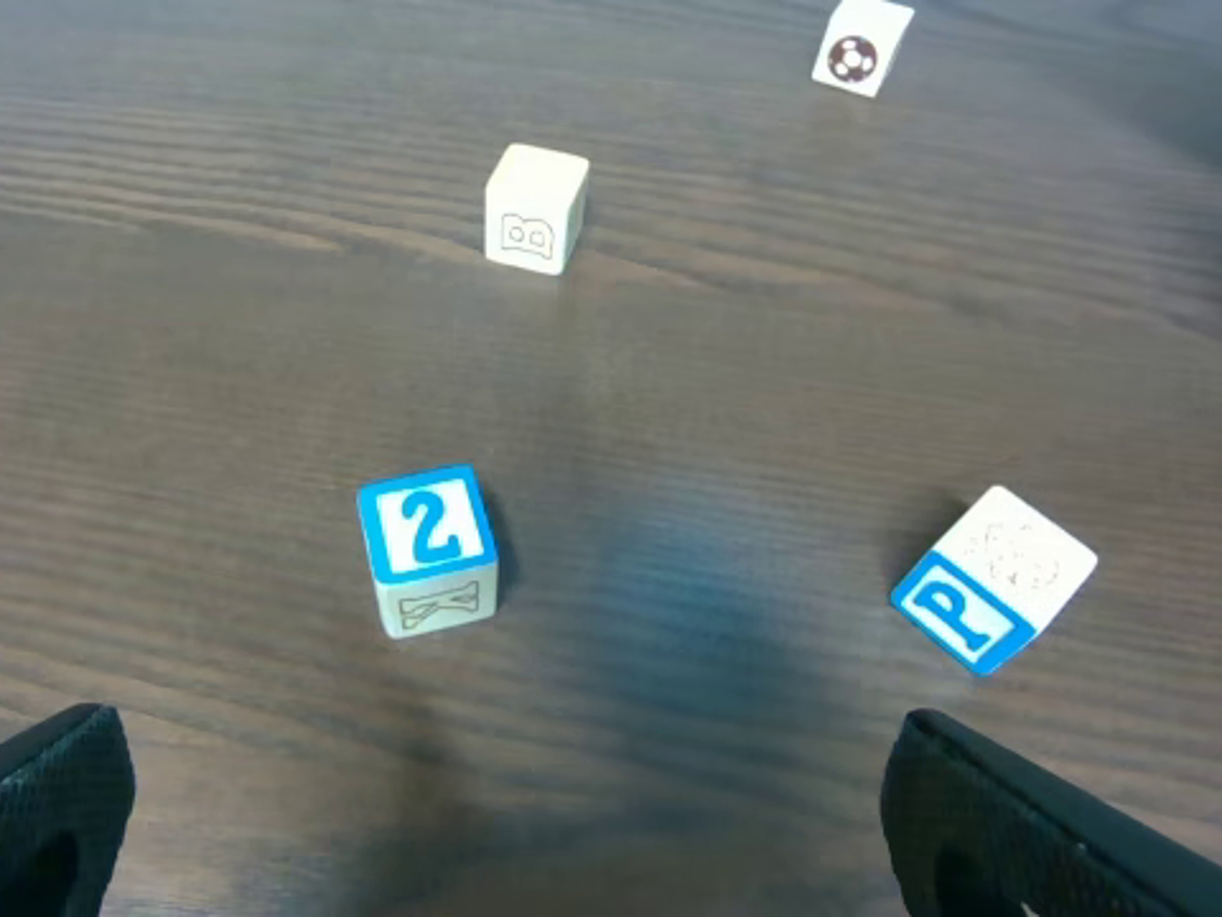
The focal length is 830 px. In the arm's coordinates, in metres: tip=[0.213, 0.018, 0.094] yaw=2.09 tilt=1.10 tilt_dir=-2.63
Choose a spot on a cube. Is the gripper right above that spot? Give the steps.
Cube: pixel (999, 574)
Spot straight below the gripper: (478, 909)
Gap right in the picture: about 0.123 m
Gap up in the picture: about 0.069 m
Picture right, in the arm's axes = (cos(yaw), sin(yaw)) = (cos(2.09), sin(2.09)) = (-0.496, 0.868)
Picture up, in the arm's axes = (-sin(yaw), cos(yaw)) = (-0.868, -0.496)
Move = gap right * picture right + gap up * picture up = 0.123 * (-0.496, 0.868) + 0.069 * (-0.868, -0.496) = (-0.121, 0.073) m
New position = tip + move = (0.213, 0.018) + (-0.121, 0.073) = (0.092, 0.091) m
Distance to move = sqrt((-0.121)^2 + 0.073^2) = 0.141 m
Lined up (within 0.02 m)? 0.141 >= 0.02, so no
